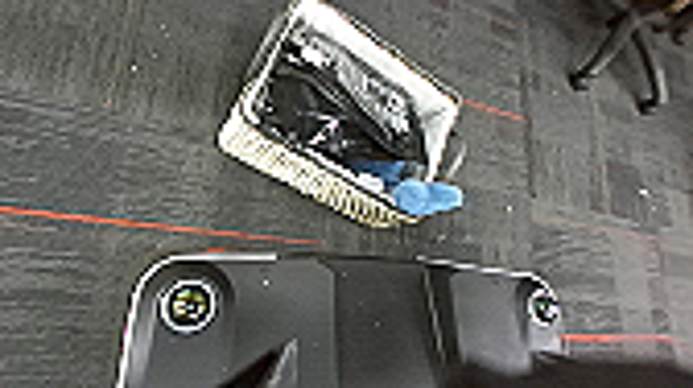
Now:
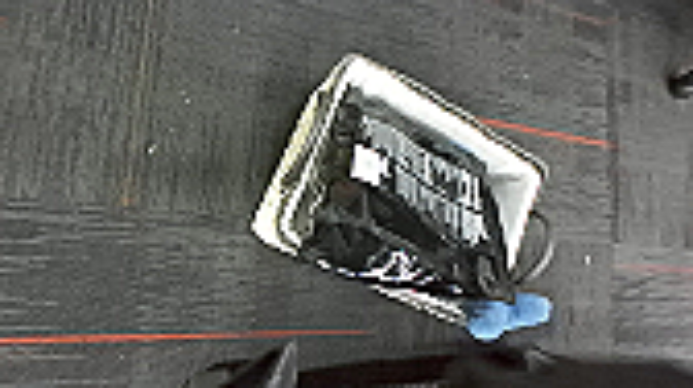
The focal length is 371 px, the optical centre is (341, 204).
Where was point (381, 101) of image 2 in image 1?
[329, 38]
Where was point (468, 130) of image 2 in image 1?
[397, 63]
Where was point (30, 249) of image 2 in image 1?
[19, 133]
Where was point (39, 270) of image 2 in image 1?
[24, 151]
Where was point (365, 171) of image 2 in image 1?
[311, 57]
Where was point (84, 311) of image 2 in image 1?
[62, 191]
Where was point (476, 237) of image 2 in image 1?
[400, 127]
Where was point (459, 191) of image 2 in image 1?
[389, 103]
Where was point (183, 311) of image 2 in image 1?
[152, 204]
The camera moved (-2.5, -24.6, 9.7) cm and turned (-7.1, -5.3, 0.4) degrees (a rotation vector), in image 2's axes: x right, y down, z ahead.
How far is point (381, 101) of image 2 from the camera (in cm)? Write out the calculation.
Same point in image 1: (329, 38)
Lens distortion: small
With the camera's turn undone = (329, 38) rotated by (7.1, 5.3, -0.4) degrees = (362, -21)
Disparity in y = -21 - 101 = -122 px
Pixels from centre = -21 - 204 = -225 px
Depth = (focal length * move down - pixels from centre * move ahead) / disparity = (371 * (-24.6) - (-225) * 9.7) / (-122) = (-9126.6 - (-2182.5)) / (-122) = -6944.1 / (-122) = 56.9 cm
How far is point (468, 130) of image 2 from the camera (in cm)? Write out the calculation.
Same point in image 1: (397, 63)
Lens distortion: small
With the camera's turn undone = (397, 63) rotated by (7.1, 5.3, -0.4) degrees = (436, 4)
Disparity in y = 4 - 130 = -126 px
Pixels from centre = 4 - 204 = -200 px
Depth = (focal length * move down - pixels from centre * move ahead) / disparity = (371 * (-24.6) - (-200) * 9.7) / (-126) = (-9126.6 - (-1940)) / (-126) = -7186.6 / (-126) = 57.0 cm
